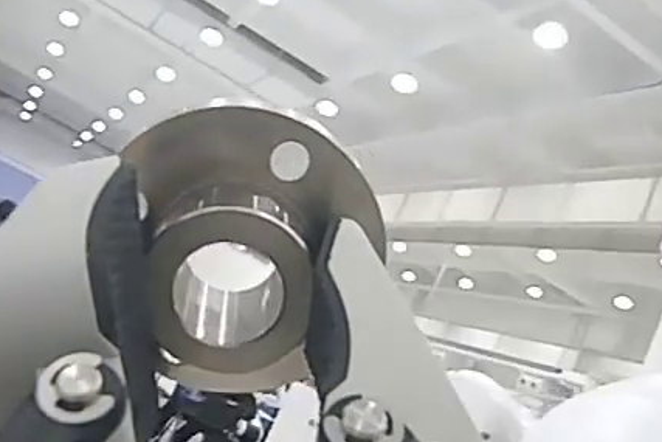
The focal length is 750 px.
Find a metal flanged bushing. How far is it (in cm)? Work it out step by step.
Location: (248, 194)
Edges: (238, 108), (287, 381)
Span in pixels = √((287 - 238)² + (381 - 108)²) = 277 px
Physical span ≈ 5.1 cm
Depth = focal length × physical span / span in pixels = 750 × 5.1 / 277 = 13.8 cm
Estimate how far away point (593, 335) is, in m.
7.421
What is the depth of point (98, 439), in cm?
8.4
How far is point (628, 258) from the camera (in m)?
7.289
